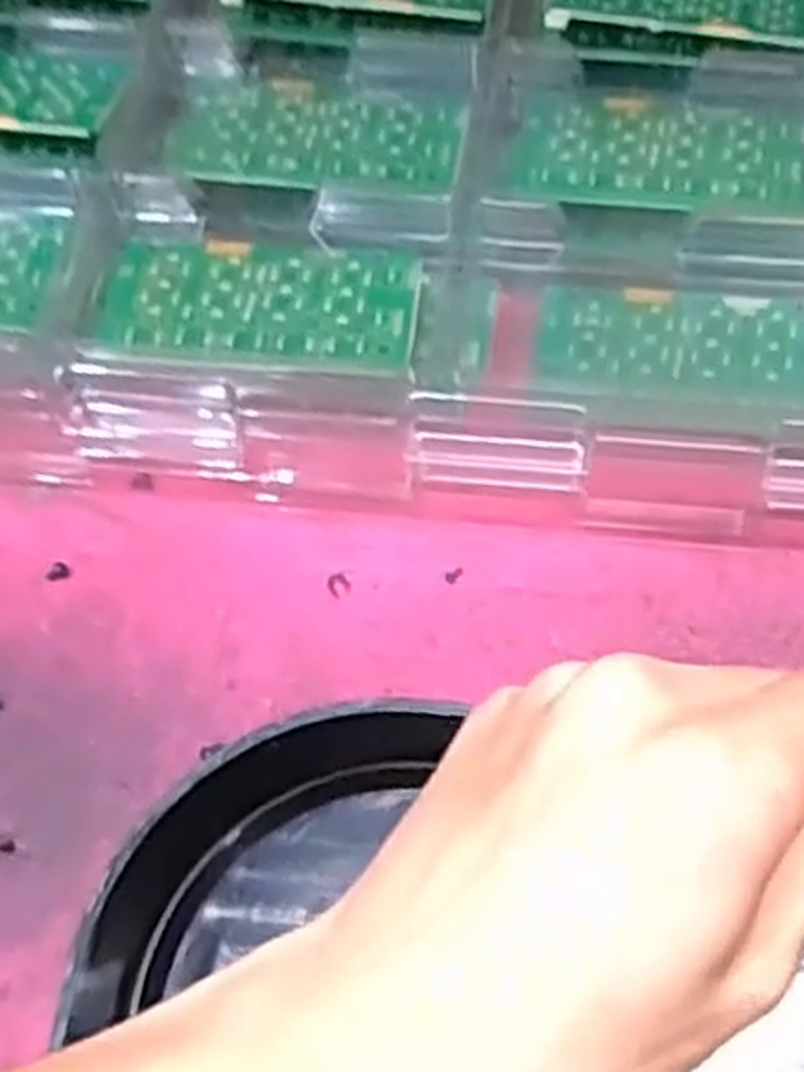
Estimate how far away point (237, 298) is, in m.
0.359
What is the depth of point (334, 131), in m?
0.391
